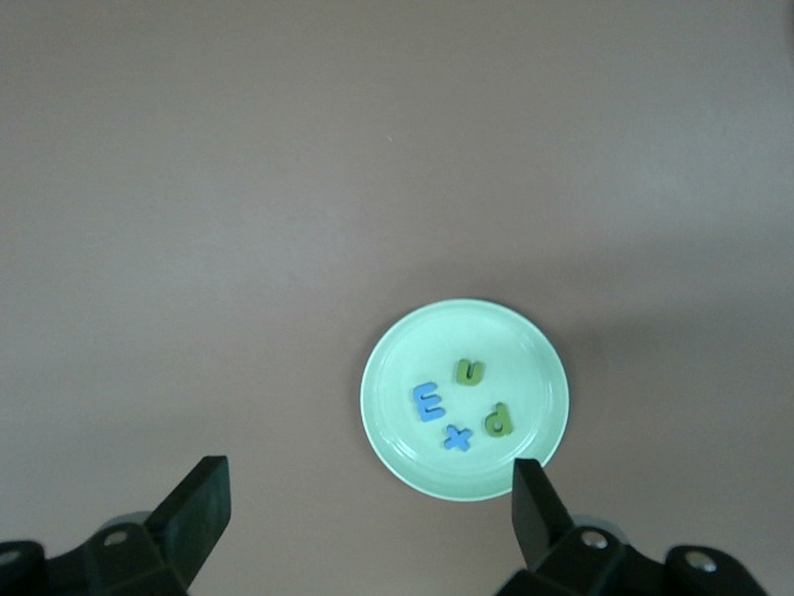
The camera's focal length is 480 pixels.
the green plate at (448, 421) L/R of the fingertips - right
remaining stroke from the gripper tips to the green plate - 0.318 metres
